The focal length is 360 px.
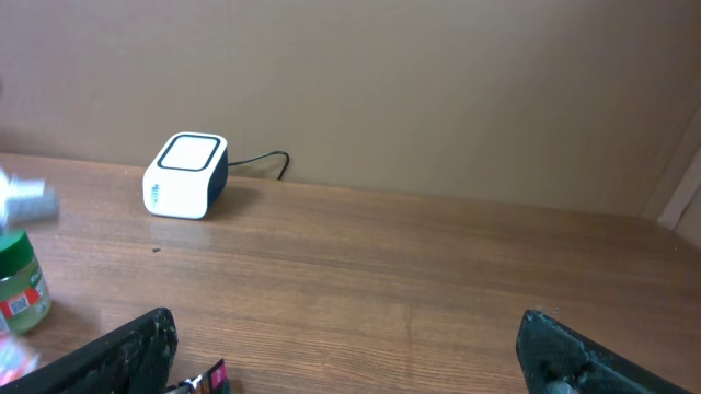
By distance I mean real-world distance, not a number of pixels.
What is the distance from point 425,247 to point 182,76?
0.47 metres

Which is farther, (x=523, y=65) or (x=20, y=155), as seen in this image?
(x=20, y=155)

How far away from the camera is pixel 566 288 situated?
427mm

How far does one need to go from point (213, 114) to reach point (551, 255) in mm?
569

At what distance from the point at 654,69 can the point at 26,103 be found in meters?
1.03

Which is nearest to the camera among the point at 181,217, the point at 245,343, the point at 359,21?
the point at 245,343

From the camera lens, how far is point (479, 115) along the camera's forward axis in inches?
22.74

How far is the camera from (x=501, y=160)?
23.90 inches

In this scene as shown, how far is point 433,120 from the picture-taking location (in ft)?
1.92

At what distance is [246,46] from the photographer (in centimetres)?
55.4

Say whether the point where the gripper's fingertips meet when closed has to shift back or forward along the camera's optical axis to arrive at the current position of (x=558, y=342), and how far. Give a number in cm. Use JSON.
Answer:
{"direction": "back", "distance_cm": 1.7}

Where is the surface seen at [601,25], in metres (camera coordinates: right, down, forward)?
(0.373, -0.250, 0.515)

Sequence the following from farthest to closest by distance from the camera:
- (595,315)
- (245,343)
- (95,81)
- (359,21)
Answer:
(95,81) > (359,21) > (595,315) > (245,343)

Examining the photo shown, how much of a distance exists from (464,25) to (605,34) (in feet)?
0.68

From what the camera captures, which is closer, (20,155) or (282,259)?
(282,259)

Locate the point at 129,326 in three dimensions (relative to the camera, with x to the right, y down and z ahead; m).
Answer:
(-0.048, 0.029, 0.078)

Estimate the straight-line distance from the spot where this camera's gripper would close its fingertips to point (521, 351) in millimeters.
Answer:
47

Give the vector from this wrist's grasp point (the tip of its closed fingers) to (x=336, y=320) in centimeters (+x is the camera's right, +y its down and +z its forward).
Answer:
(-1.0, 8.7, 25.2)

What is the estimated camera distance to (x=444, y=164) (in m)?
0.61

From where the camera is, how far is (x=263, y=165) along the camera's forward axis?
25.01 inches

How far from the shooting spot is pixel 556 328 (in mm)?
80

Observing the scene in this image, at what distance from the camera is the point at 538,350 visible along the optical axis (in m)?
0.09

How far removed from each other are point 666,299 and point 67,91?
93.2 cm

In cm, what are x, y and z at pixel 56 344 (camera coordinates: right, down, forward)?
(-24.3, 12.4, 29.4)

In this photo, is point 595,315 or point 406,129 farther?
point 406,129

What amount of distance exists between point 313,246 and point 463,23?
39.3cm

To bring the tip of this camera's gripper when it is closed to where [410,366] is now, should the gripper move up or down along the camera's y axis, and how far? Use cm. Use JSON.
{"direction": "down", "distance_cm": 11.3}
